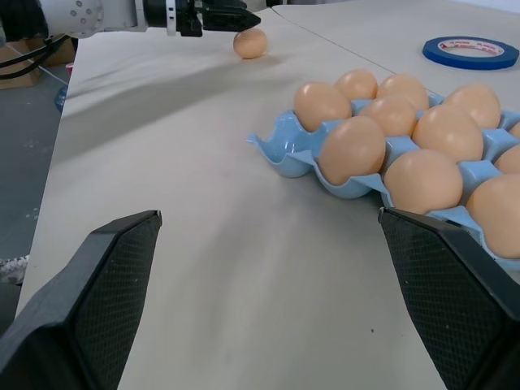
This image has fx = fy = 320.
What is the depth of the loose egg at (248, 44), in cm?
45.7
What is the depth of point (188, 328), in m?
0.165
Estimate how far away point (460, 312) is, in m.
0.065
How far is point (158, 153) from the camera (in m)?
0.300
